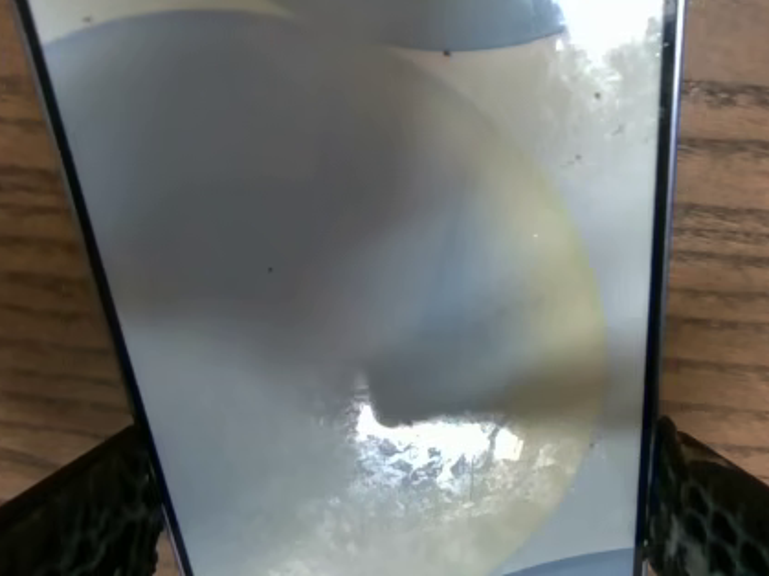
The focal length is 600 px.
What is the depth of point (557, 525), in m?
0.092
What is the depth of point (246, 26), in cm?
7.0
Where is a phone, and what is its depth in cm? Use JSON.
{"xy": [362, 92], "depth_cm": 7.2}
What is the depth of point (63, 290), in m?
0.088
